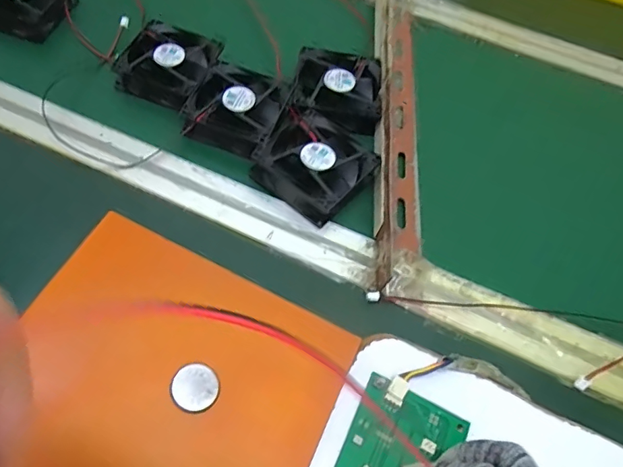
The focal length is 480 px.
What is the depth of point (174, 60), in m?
0.43
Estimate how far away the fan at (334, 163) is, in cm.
40.6
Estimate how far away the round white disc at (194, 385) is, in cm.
29.5
